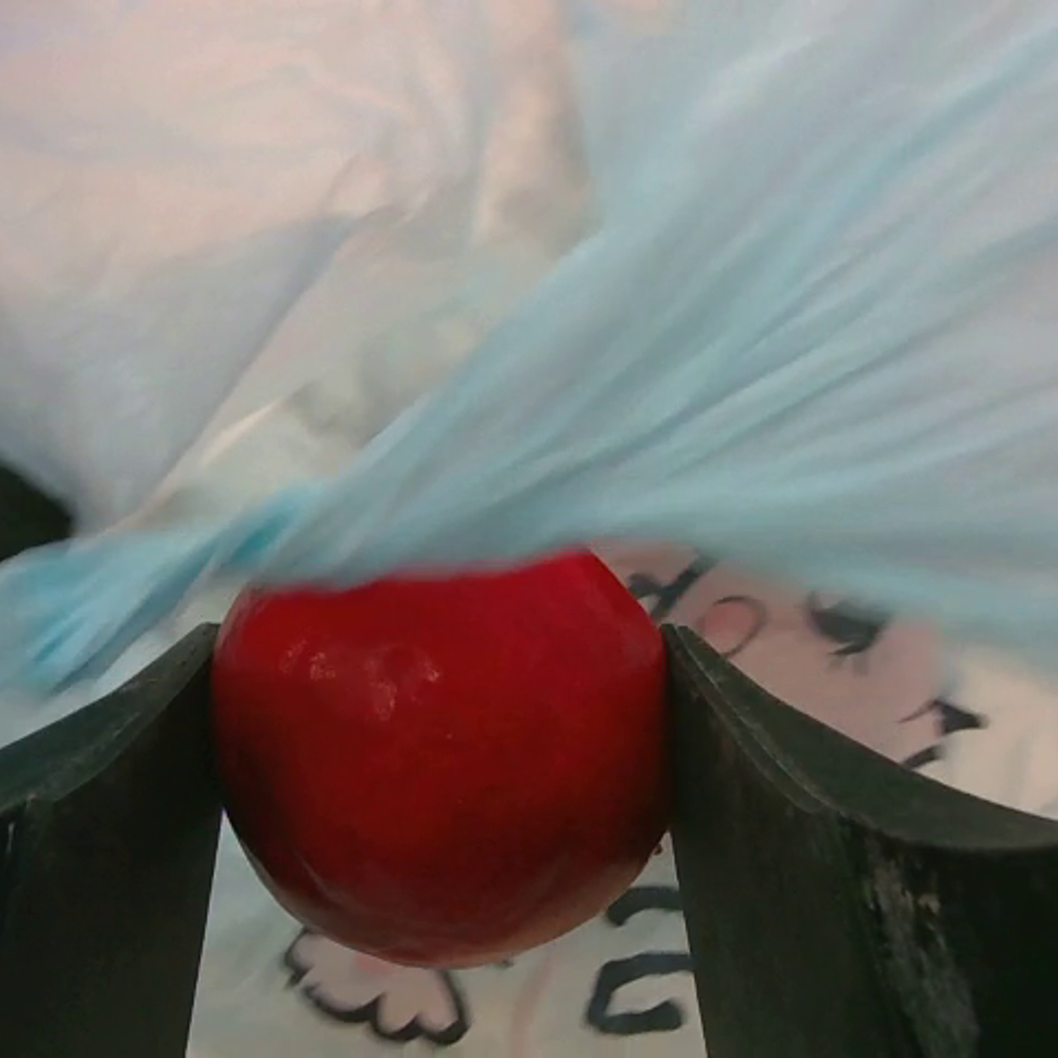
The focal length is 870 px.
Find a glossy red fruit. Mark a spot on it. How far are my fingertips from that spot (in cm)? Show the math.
Where the fingertips would meet: at (455, 648), depth ≈ 14.9 cm
Glossy red fruit: at (441, 752), depth ≈ 10.6 cm
Forward = object depth - fingertip depth = 10.6 - 14.9 = -4.3 cm
Right of the fingertips ≈ 0.0 cm
Down from the fingertips ≈ 0.7 cm
Total distance = √(forward² + right² + down²) = √((-4.3)² + 0.0² + 0.7²) = 4.4 cm
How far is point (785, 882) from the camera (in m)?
0.088
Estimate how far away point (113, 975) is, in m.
0.093
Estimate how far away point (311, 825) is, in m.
0.109
